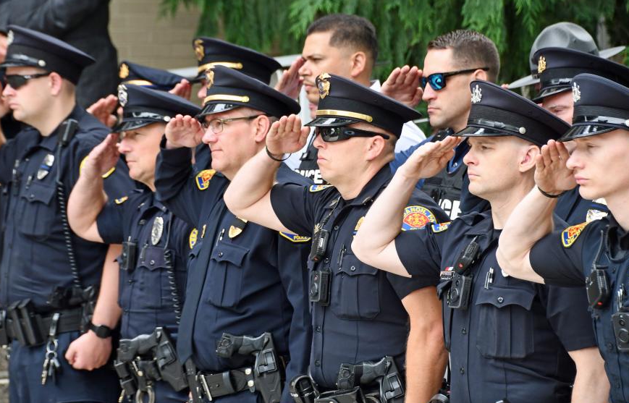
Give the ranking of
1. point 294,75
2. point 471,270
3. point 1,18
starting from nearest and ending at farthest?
point 471,270 < point 294,75 < point 1,18

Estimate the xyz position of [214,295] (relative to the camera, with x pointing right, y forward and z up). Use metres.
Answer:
(-0.43, 9.45, -0.41)

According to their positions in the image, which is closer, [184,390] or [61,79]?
[184,390]

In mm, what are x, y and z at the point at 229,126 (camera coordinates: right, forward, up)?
(-375, 9647, 330)

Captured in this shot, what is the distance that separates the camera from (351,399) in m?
8.12

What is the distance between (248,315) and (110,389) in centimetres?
276

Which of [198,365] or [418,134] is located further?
[418,134]

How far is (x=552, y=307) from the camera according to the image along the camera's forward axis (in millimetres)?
7035

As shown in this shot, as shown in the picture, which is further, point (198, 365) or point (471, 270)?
point (198, 365)

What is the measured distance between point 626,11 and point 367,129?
13.7 ft

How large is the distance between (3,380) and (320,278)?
5.89 meters

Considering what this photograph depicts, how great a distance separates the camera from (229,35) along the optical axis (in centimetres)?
1599

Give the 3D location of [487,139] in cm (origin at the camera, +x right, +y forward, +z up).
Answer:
(59, 747, 21)

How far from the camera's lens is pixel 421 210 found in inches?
324

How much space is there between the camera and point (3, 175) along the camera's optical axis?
43.0ft

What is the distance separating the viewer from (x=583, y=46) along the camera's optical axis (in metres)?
10.3

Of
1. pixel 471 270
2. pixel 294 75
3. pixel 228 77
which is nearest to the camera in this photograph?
pixel 471 270

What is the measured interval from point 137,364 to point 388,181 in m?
2.46

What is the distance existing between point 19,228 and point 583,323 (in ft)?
19.3

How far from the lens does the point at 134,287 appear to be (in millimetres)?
10807

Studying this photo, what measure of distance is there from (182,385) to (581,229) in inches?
147

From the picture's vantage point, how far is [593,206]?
8061 mm

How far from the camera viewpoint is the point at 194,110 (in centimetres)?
1081
